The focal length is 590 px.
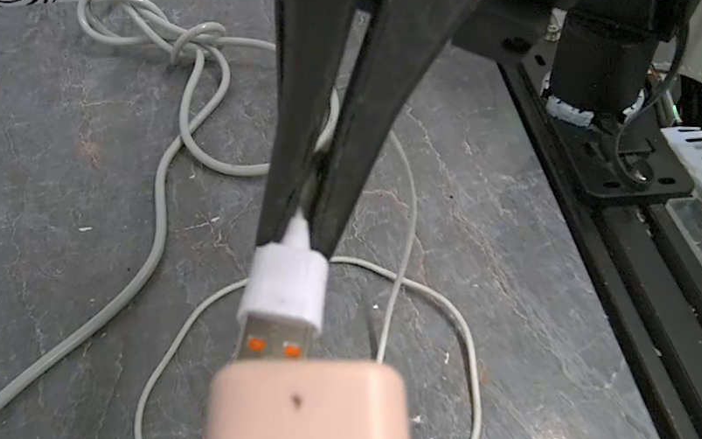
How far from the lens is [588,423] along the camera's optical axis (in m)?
0.30

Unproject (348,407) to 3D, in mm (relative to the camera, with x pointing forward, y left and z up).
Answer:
(72, 1, -22)

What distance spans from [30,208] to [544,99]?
0.39m

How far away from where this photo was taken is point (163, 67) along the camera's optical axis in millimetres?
524

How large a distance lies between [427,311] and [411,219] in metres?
0.07

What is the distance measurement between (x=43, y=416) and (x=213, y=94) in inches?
11.02

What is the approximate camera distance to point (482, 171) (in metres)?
0.42

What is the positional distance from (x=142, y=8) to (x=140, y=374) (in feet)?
1.11

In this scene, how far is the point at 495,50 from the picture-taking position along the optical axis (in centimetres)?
16.7

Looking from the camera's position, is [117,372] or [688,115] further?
[688,115]

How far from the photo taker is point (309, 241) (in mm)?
116

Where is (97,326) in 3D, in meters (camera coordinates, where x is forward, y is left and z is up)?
(0.330, 0.149, -0.059)

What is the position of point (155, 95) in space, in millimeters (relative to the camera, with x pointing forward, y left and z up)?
(496, 171, 99)

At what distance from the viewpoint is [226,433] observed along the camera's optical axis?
0.07 meters

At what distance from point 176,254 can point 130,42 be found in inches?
9.79

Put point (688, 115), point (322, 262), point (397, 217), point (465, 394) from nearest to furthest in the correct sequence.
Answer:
point (322, 262), point (465, 394), point (397, 217), point (688, 115)

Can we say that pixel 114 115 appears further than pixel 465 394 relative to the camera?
Yes

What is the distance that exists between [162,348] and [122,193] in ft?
0.45

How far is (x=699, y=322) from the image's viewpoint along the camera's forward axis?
347mm

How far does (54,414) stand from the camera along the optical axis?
0.30 m

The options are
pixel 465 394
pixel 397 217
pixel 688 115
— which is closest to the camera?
pixel 465 394

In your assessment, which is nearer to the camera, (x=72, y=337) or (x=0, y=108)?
(x=72, y=337)

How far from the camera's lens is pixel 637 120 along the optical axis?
43.9 centimetres
